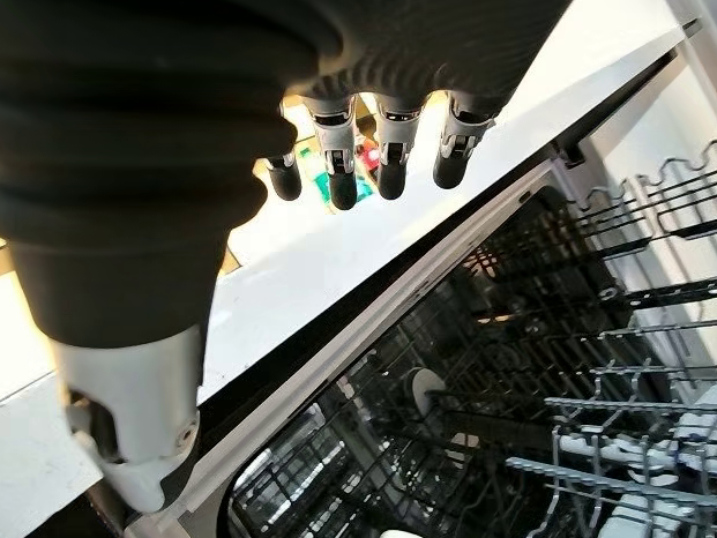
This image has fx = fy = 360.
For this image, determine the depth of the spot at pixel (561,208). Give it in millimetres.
It's about 474 mm away.
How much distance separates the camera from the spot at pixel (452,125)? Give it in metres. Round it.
I'd say 0.15 m.
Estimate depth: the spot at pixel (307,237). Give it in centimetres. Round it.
It's 20 cm away.
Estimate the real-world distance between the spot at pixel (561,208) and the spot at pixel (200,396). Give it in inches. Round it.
~19 in
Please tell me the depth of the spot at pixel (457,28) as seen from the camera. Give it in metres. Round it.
Looks like 0.07 m.
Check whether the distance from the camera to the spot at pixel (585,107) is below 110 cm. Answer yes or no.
yes
